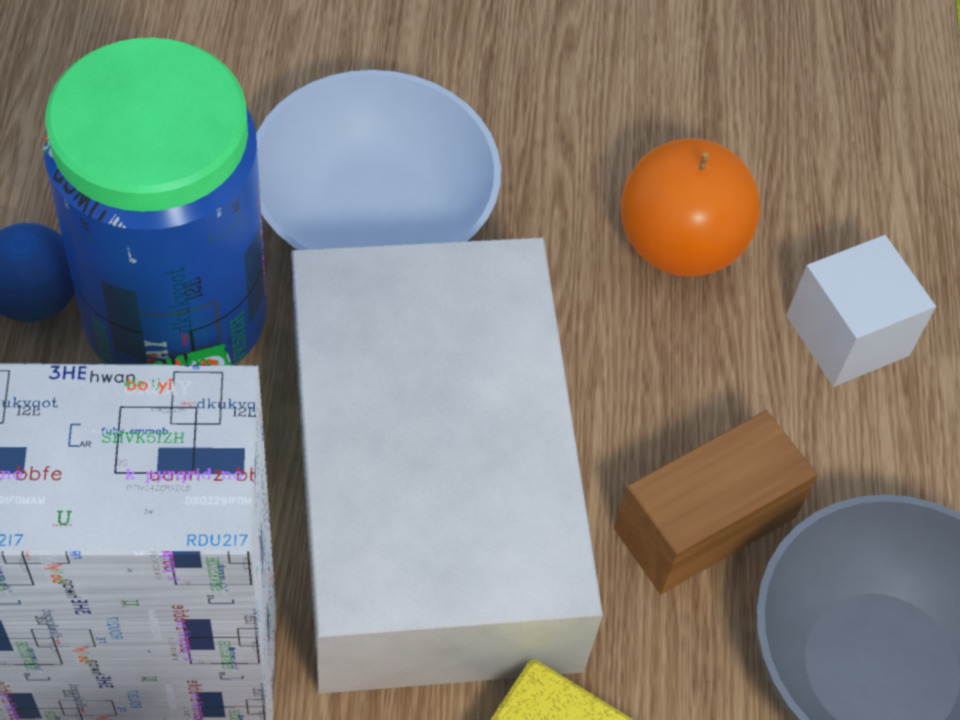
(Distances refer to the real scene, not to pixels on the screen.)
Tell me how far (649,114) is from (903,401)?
0.617 feet

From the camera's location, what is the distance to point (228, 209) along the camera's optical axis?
661 mm

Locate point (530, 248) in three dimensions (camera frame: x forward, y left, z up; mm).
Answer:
(730, -21, 46)

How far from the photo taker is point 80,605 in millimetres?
535

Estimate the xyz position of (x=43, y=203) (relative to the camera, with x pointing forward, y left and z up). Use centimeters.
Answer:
(79.7, 19.9, 7.1)

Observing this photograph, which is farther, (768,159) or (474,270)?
(768,159)

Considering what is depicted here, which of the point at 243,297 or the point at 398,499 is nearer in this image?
the point at 398,499

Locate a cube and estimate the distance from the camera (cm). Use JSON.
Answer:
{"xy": [859, 310], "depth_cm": 74.9}

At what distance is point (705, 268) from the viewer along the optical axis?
2.539ft

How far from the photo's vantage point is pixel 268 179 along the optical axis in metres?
0.79

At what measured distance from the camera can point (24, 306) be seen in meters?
0.74

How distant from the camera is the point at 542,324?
0.71 m

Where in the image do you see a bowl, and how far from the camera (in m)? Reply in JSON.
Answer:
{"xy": [375, 163], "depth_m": 0.817}

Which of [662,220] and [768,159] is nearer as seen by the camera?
[662,220]

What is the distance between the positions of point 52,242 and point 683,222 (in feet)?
0.88

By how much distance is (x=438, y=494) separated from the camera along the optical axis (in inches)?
26.31

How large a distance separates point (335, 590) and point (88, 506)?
15.3 centimetres

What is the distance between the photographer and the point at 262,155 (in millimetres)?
786

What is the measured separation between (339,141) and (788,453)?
10.21 inches
